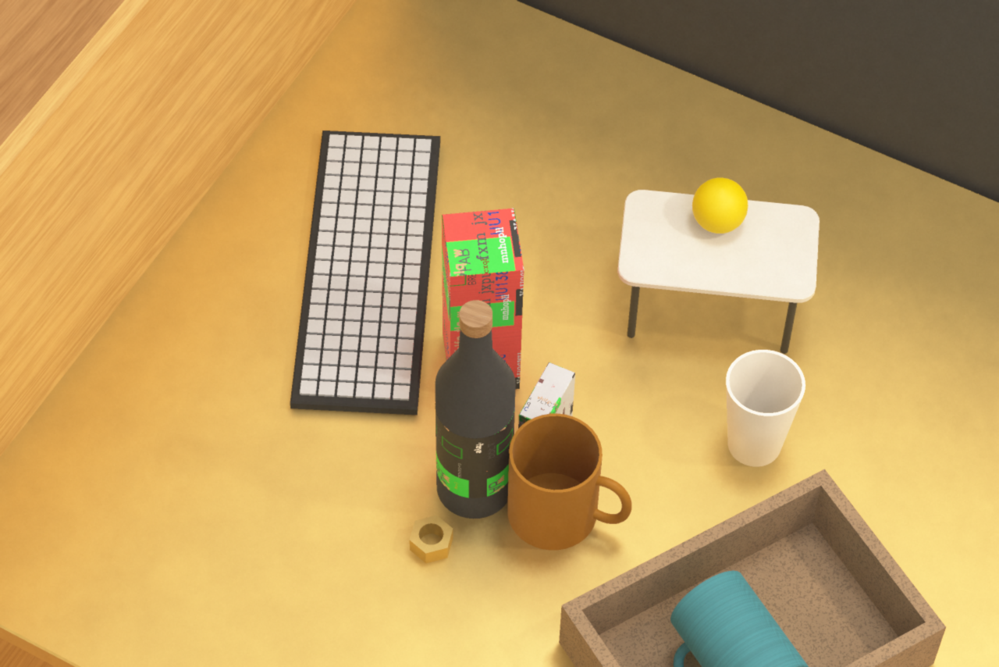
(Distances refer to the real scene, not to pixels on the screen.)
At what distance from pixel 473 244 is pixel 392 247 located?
9.95 inches

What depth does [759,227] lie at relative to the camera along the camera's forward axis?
2.566 m

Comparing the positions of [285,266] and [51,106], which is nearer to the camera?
[51,106]

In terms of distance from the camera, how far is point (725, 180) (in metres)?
2.533

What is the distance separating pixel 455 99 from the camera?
280.0 centimetres

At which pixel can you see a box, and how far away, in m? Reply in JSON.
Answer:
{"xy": [484, 276], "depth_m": 2.411}

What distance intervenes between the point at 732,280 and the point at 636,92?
0.364m

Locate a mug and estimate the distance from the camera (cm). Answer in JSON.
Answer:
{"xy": [558, 466], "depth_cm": 250.9}

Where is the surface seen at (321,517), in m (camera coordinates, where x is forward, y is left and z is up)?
(2.492, 0.177, -0.183)

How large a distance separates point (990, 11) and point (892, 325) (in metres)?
0.343

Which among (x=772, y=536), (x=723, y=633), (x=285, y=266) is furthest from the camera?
(x=285, y=266)

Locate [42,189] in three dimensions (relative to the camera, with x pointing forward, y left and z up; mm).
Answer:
(2368, 431, 136)

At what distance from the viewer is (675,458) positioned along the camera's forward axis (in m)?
2.536

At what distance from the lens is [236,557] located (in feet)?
8.088

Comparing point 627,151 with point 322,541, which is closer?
point 322,541

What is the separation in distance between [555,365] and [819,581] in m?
0.335

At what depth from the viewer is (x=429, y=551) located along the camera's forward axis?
244.8cm

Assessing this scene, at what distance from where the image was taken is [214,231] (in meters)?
2.691

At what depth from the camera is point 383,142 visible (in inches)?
107.94
